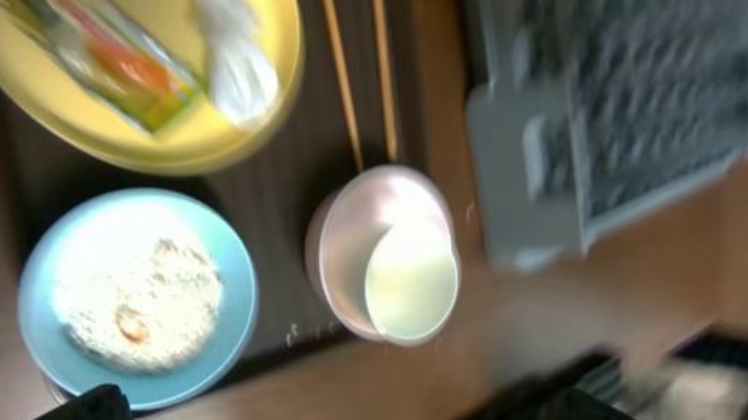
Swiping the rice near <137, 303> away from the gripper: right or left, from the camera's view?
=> Left.
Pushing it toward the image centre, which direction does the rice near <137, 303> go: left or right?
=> Right.
